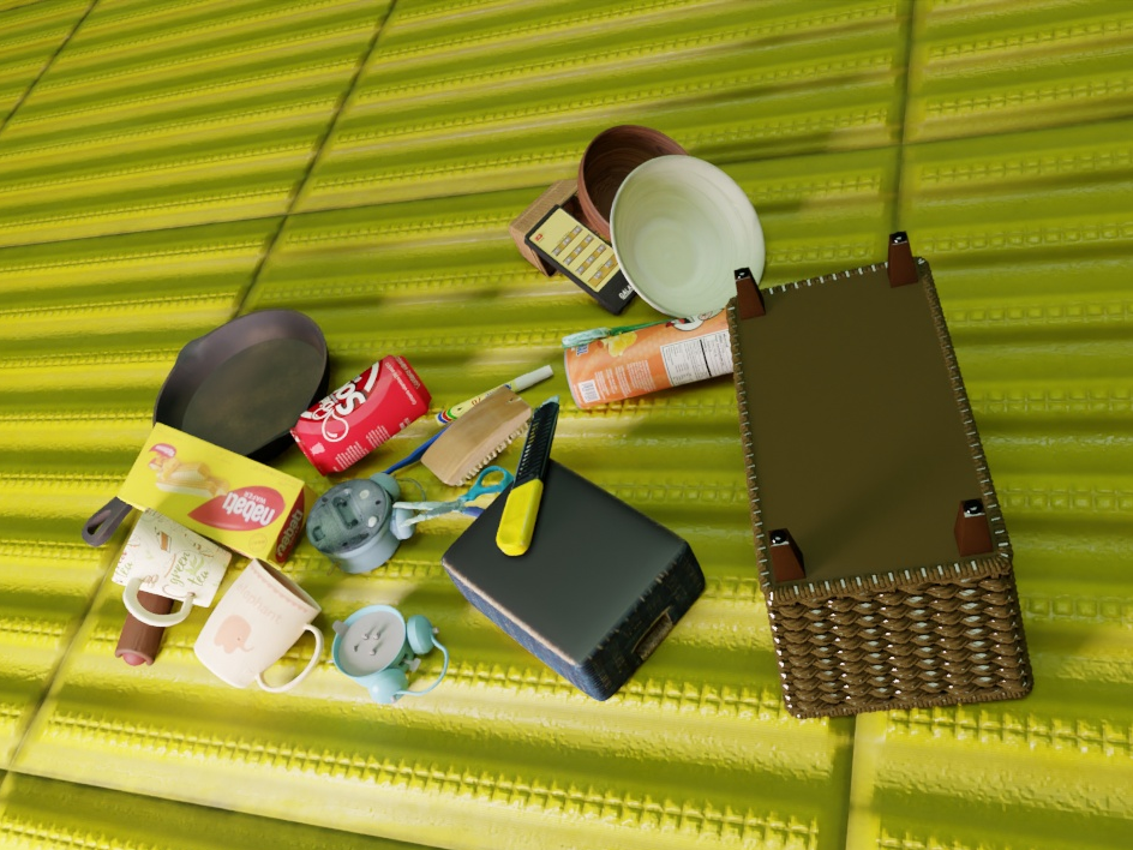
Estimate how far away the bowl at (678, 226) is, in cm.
113.4
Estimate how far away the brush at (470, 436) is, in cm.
111.5
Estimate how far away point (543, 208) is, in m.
1.230
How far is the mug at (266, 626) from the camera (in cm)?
104.2
